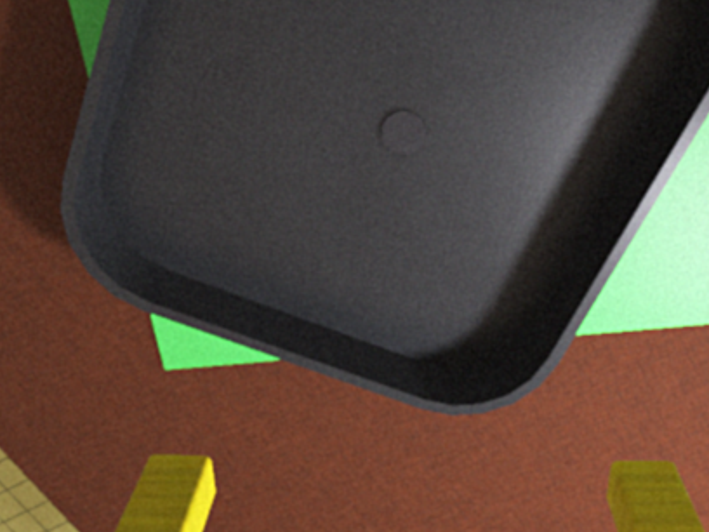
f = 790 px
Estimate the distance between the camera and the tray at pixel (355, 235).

Somewhere near 0.443 meters.

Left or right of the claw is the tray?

Pretty sure it's left.

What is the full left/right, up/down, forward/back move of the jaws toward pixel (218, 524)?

0.129 meters to the left, 0.291 meters down and 0.290 meters forward.

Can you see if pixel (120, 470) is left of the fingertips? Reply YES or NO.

YES.

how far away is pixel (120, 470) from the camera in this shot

The camera is 0.520 meters from pixel (120, 470).

